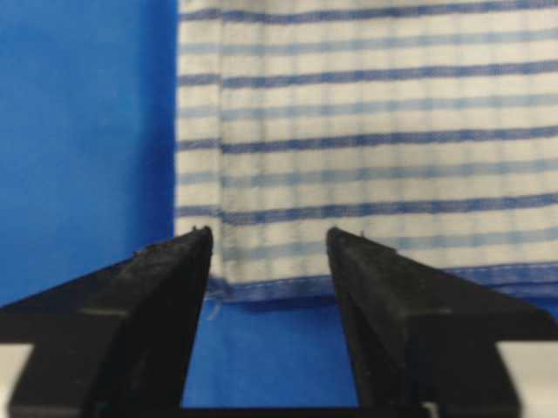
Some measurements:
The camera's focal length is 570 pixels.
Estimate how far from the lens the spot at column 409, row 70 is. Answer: 24 cm from the camera.
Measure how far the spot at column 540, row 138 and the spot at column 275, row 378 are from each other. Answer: About 14 cm apart.
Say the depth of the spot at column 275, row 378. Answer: It's about 21 cm away.
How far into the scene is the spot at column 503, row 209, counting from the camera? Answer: Maybe 22 cm.
